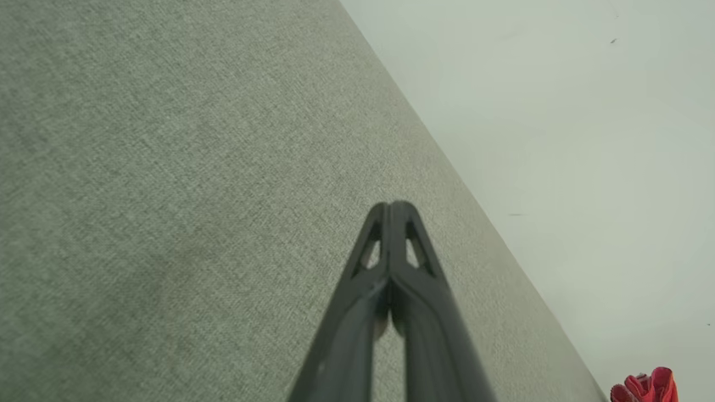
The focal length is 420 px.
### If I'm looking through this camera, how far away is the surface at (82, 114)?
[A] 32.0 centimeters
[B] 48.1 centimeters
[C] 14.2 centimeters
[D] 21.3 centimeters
C

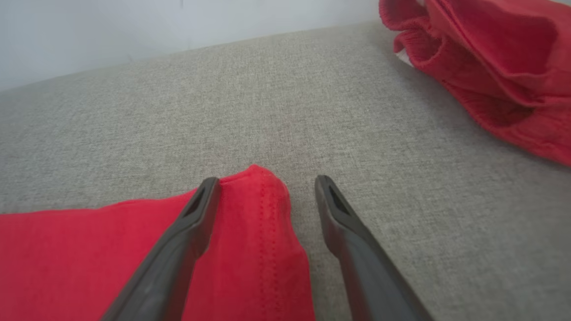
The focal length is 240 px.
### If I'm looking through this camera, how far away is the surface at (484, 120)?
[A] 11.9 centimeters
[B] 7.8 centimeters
A

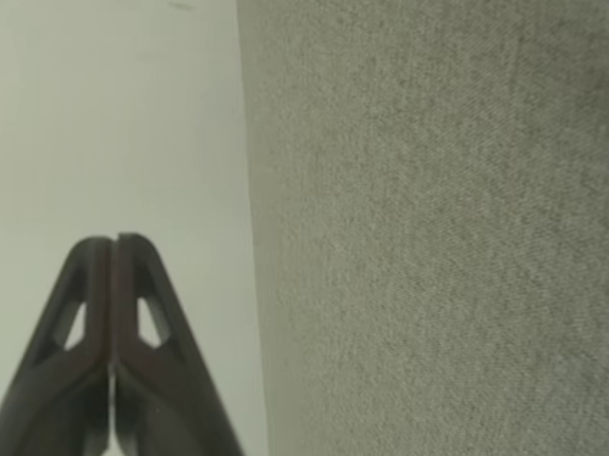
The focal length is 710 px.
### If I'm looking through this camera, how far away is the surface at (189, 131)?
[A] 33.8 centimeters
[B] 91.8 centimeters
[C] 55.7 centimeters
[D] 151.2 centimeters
C

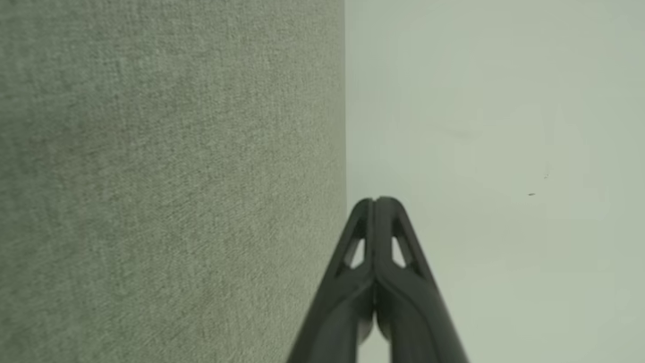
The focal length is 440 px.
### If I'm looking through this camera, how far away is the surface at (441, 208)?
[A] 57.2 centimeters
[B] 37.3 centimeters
B

